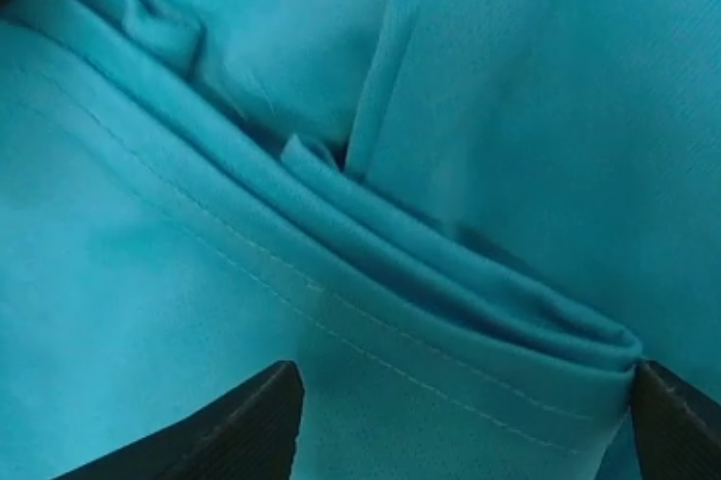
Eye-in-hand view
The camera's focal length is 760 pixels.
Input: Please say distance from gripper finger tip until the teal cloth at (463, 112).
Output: around 5.1 centimetres
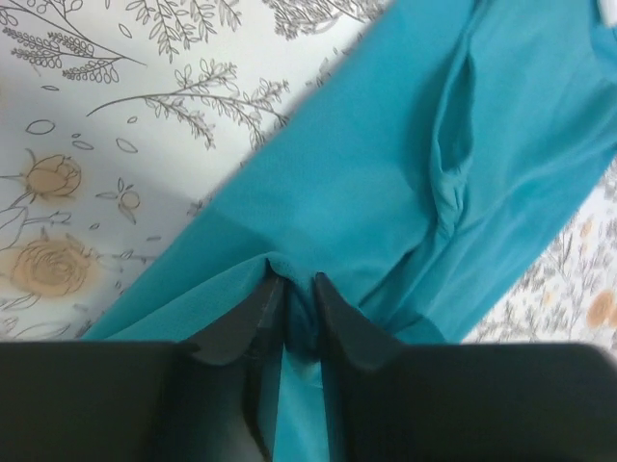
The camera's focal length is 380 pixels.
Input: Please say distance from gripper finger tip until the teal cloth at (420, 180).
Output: around 10.6 centimetres
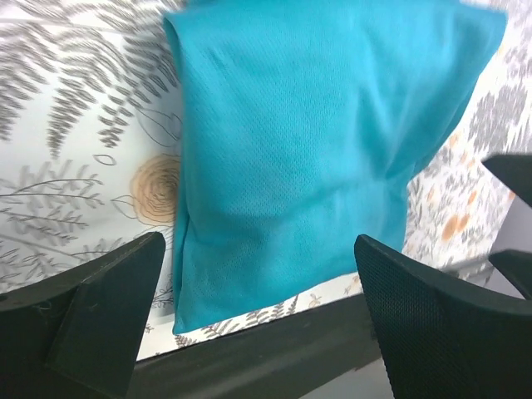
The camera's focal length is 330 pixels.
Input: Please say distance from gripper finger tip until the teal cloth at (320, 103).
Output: around 7.5 centimetres
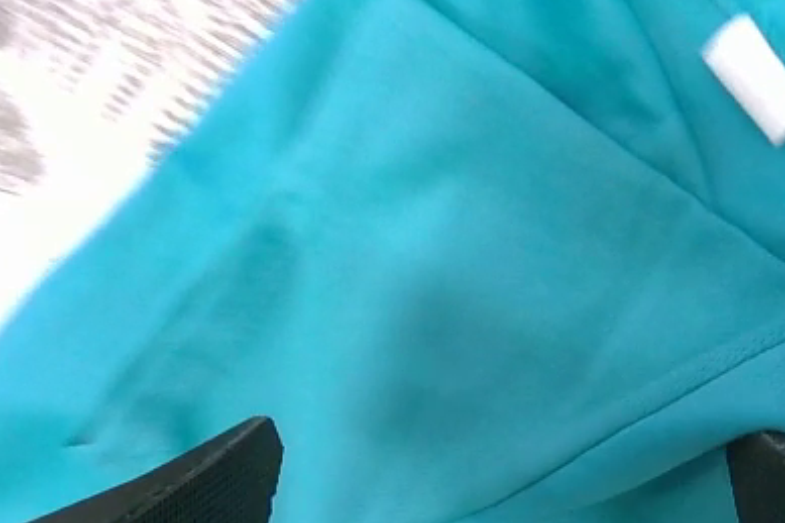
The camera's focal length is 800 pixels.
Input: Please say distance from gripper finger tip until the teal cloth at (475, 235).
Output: around 5.8 centimetres
